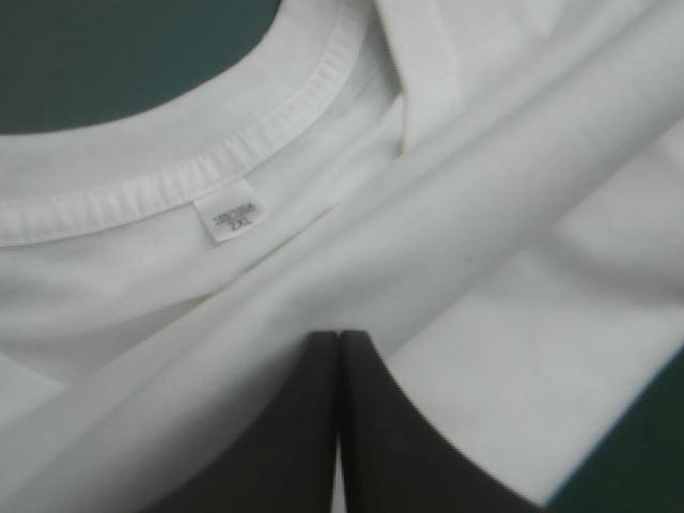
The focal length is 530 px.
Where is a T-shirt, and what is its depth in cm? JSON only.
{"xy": [445, 179], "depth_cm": 14.5}
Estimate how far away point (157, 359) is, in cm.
12.1
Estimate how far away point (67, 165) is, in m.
0.125
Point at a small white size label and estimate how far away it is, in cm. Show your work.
Location: (231, 208)
Endpoints: (204, 224), (256, 198)
Size in the image = √((256 - 204)² + (224 - 198)²) = 58 px
Actual size ≈ 1.5 cm
Distance from the camera = focal length · actual size / size in the image = 530 · 1.5 / 58 = 13.7 cm
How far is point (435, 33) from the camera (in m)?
0.161
